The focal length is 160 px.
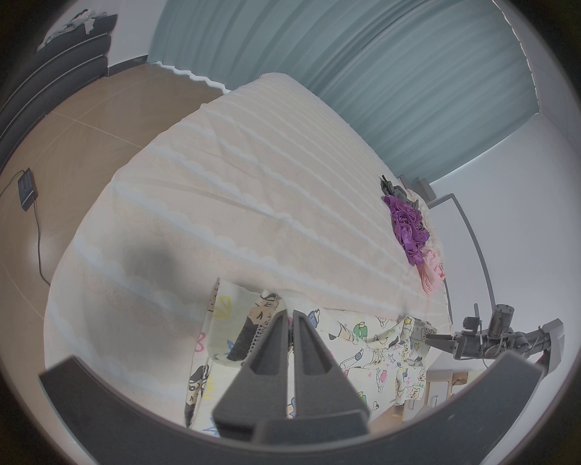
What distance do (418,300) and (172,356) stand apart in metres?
0.693

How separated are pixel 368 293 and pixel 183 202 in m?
0.338

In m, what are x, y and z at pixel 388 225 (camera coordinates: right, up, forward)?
(0.356, 0.025, 0.506)

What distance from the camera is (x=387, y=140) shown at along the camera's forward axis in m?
1.233

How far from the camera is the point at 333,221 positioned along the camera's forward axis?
30.2 centimetres

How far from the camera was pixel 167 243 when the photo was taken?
5.14 inches

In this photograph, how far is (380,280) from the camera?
32.5 centimetres

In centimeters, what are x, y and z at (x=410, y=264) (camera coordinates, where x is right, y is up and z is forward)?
(48.0, -12.6, 52.1)

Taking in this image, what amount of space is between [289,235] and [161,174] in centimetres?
18.5

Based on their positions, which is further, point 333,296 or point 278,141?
point 278,141

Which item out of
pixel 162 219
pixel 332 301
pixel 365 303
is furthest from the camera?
pixel 365 303

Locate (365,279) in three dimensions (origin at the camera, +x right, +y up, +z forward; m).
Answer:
(0.155, -0.094, 0.291)

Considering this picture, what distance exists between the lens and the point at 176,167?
16.4cm

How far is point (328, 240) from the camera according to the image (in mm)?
270

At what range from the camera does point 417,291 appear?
0.481 m

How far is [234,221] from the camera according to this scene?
0.607ft

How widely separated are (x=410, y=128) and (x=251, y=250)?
5.867 feet

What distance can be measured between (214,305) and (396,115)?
68.25 inches

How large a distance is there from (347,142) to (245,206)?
695 millimetres

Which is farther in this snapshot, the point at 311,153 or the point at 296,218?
the point at 311,153

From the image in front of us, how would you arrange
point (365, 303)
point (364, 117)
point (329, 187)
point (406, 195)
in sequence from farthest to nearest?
1. point (364, 117)
2. point (406, 195)
3. point (329, 187)
4. point (365, 303)

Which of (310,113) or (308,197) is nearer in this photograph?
(308,197)

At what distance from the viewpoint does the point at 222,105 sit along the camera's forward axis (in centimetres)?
26.3
